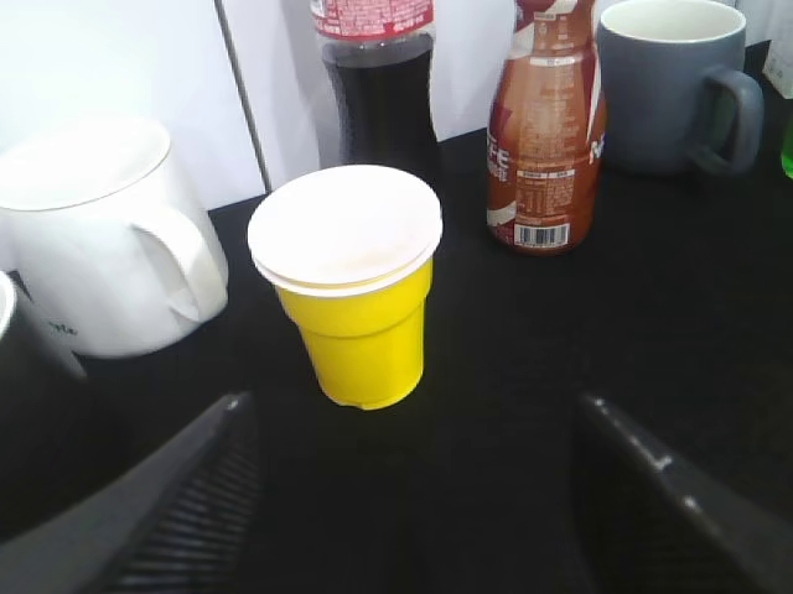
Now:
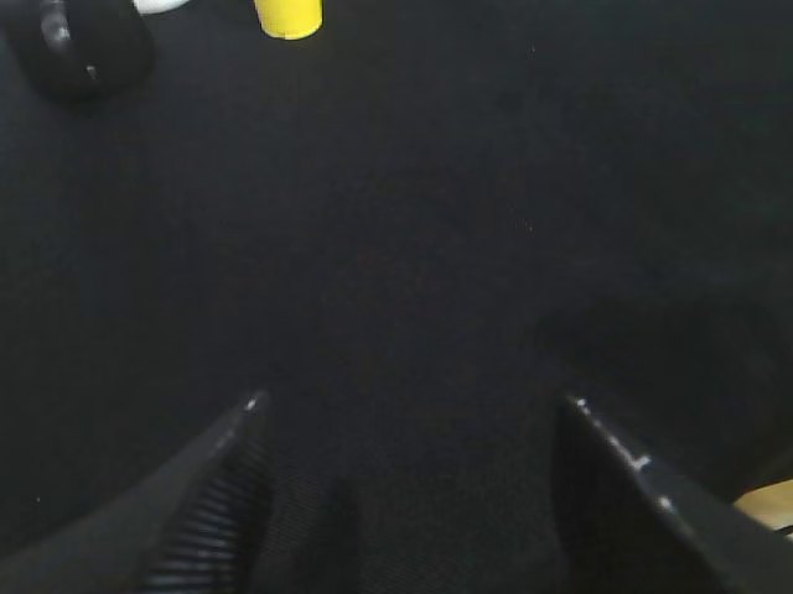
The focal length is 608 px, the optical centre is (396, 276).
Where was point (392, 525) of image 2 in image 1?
out of view
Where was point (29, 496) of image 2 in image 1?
out of view
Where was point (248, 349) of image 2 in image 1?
out of view
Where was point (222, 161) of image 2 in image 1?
out of view
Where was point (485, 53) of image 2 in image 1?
[772, 459]
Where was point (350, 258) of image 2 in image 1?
out of view
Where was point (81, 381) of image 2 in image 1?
out of view
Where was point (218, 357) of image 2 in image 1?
out of view
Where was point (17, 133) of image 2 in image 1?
out of view
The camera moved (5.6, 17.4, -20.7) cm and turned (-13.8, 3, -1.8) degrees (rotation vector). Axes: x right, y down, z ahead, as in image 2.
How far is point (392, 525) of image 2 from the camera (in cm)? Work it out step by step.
Same point in image 1: out of view, so can't triangulate
Estimated depth ≈ 25.8 cm
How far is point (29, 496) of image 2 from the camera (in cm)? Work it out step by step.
Same point in image 1: out of view, so can't triangulate
Estimated depth ≈ 26.9 cm
